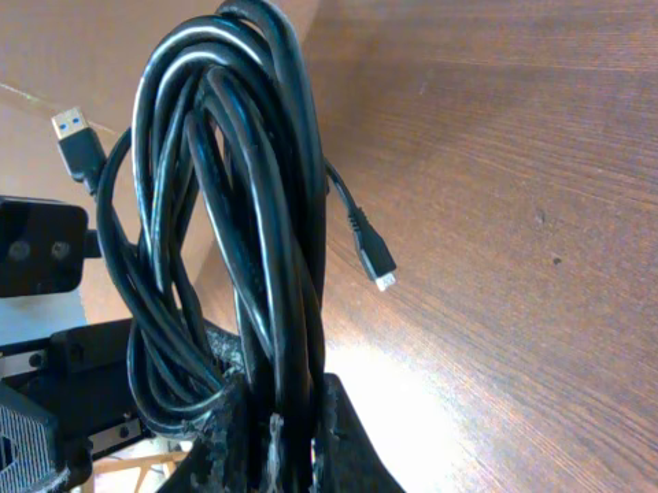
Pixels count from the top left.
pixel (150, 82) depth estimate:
11.3cm
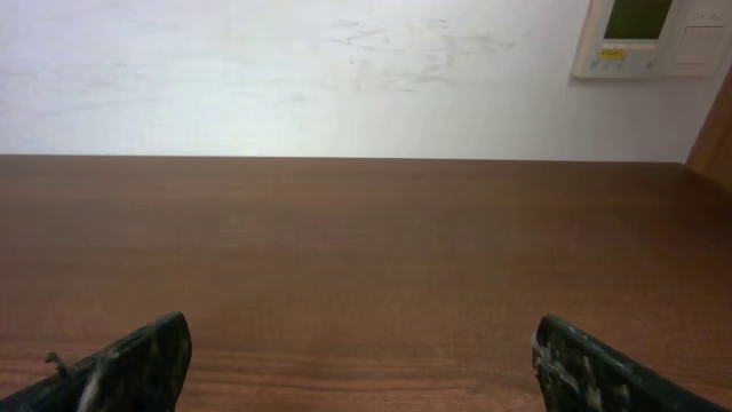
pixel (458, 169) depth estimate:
59.0cm
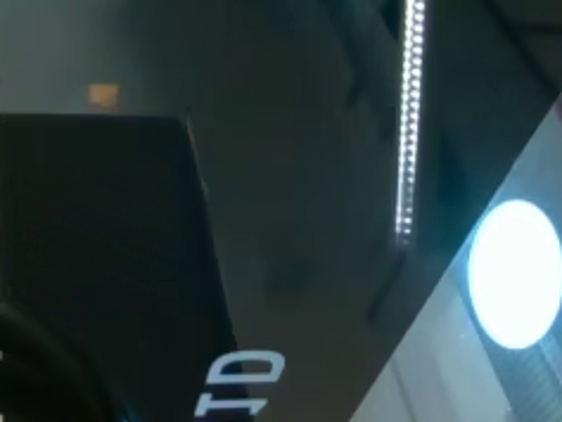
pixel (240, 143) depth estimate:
59.2cm
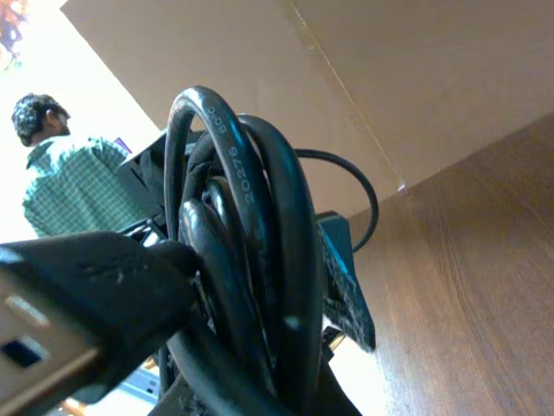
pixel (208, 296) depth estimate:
8.8cm
